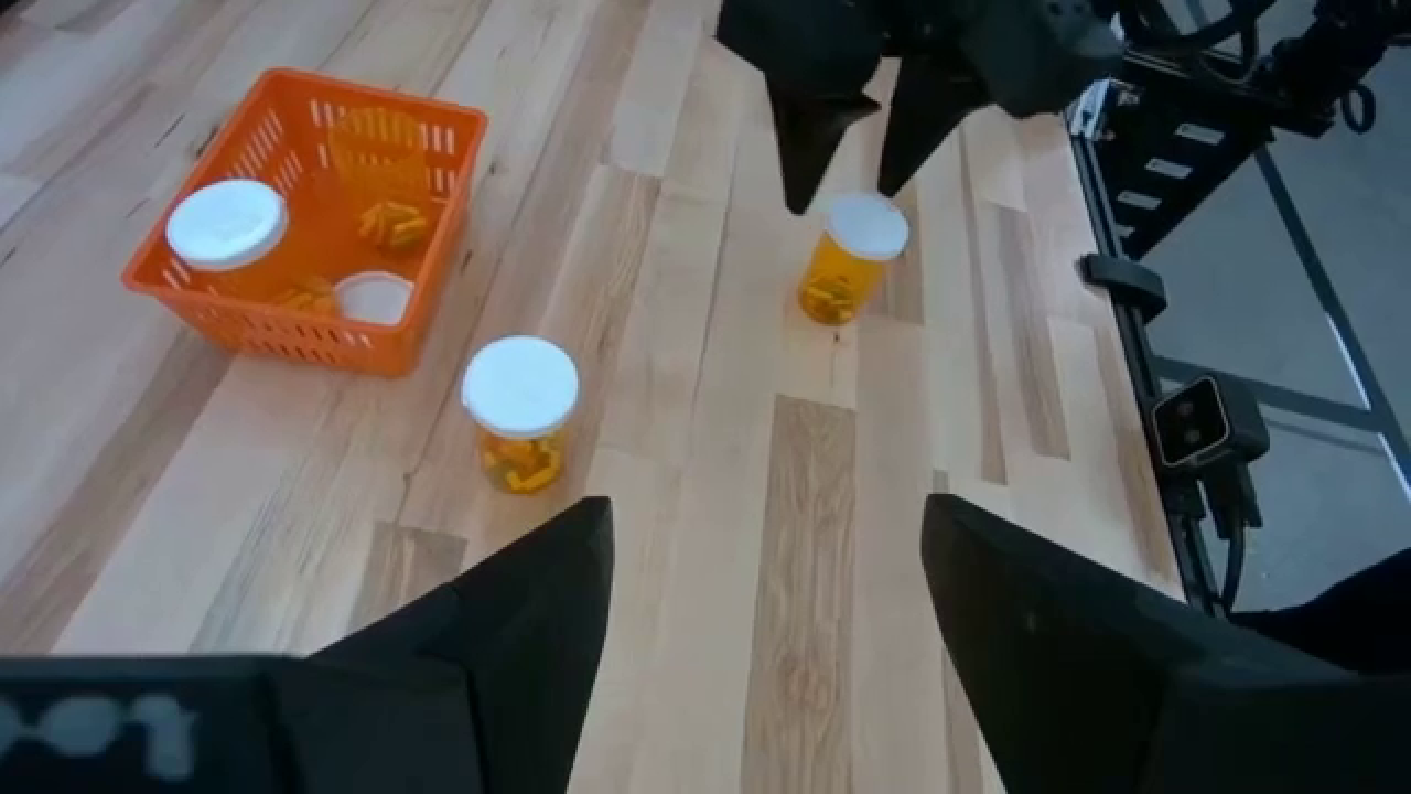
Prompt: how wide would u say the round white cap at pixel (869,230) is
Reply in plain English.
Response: That'd be about 4.5 centimetres.

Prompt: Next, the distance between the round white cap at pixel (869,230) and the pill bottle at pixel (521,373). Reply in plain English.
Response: About 20.1 centimetres.

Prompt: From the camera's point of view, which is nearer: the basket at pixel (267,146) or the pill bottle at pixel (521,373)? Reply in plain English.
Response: That's the pill bottle.

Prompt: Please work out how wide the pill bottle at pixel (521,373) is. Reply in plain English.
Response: Approximately 3.9 centimetres.

